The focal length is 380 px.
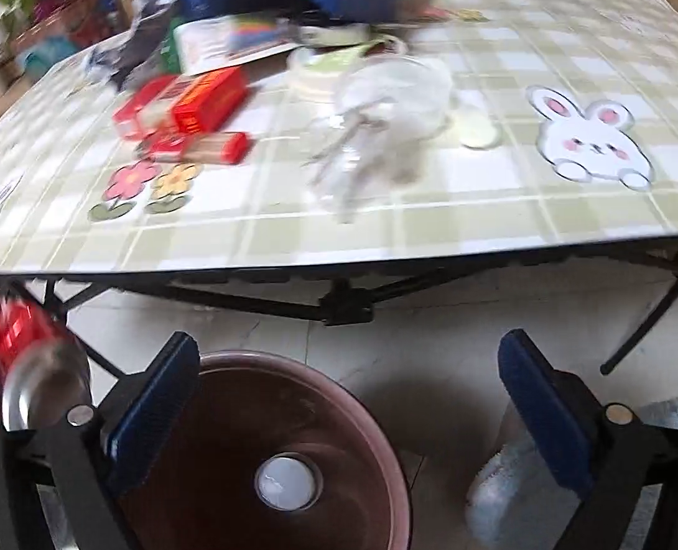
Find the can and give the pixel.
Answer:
[14,355]

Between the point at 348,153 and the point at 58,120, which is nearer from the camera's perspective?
the point at 348,153

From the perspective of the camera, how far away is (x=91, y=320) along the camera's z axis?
2.535 feet

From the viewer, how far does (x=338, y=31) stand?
21.7 cm

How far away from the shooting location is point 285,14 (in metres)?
0.226

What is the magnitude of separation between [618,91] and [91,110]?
1.537 feet

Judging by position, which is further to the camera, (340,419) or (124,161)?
(340,419)

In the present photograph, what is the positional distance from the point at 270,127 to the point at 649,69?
1.046 ft

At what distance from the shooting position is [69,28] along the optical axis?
0.542 metres

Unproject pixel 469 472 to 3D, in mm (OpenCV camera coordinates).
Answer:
(188, 298, 491)

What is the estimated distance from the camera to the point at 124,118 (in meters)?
0.223

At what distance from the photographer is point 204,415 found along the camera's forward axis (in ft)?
1.148

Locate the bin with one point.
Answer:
(288, 485)

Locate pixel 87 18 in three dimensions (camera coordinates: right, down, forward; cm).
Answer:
(-59.2, -56.2, 58.8)

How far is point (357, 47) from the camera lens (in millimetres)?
226

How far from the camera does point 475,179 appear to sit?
0.538 ft

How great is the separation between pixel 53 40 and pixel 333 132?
82.8 centimetres

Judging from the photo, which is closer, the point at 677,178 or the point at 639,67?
the point at 677,178

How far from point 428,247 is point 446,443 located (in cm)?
48.3
